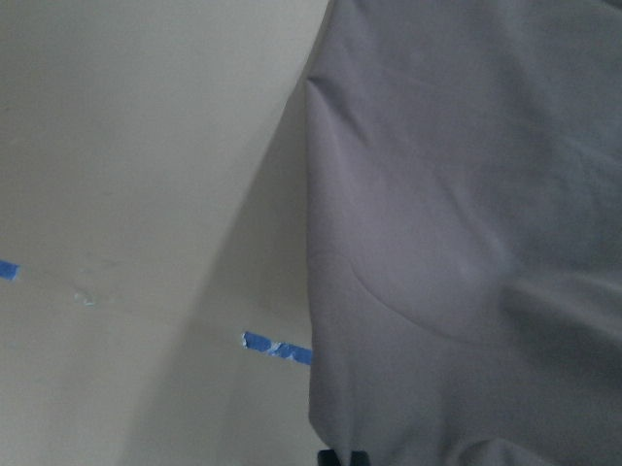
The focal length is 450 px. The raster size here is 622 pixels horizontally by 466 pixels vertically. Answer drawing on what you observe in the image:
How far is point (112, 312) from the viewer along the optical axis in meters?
0.289

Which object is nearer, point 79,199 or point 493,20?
point 79,199

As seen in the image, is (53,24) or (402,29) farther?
(402,29)

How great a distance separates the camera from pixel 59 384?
28.6 cm

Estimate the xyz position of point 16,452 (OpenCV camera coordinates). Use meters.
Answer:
(-0.186, 0.137, 0.283)

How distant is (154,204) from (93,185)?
0.126 ft

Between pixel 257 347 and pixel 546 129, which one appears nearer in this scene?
pixel 257 347

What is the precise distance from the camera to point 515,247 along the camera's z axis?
1.069ft

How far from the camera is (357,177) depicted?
30.6cm

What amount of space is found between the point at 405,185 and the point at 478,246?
0.068 metres

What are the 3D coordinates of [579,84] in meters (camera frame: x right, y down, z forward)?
(0.198, -0.111, 0.332)

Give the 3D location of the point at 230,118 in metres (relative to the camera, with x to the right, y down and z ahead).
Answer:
(-0.053, -0.077, 0.298)

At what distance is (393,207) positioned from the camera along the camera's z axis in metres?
0.311

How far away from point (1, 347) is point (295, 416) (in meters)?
0.192

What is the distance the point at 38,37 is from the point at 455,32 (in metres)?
0.275

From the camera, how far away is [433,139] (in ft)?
1.042

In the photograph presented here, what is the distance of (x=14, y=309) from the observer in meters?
0.281

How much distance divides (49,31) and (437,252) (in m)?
0.290

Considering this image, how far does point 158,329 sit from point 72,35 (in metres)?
0.194

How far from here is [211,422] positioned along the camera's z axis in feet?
0.982

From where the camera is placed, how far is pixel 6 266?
0.280 metres
